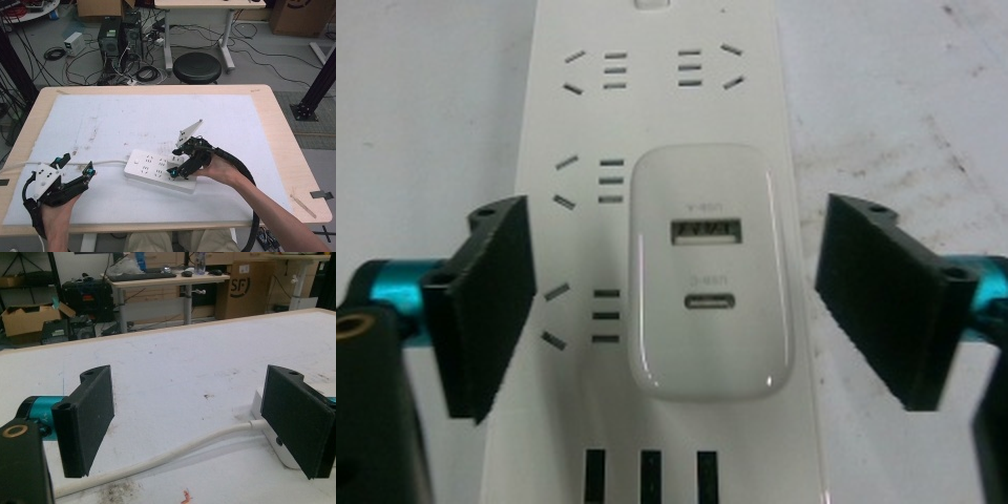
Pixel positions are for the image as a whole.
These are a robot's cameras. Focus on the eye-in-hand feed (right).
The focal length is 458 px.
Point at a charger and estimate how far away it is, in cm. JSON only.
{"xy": [710, 274], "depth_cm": 12.4}
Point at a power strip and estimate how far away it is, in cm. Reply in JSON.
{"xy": [657, 85], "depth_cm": 15.2}
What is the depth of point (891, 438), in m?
0.138
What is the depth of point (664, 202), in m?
0.133
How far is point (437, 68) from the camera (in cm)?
19.9
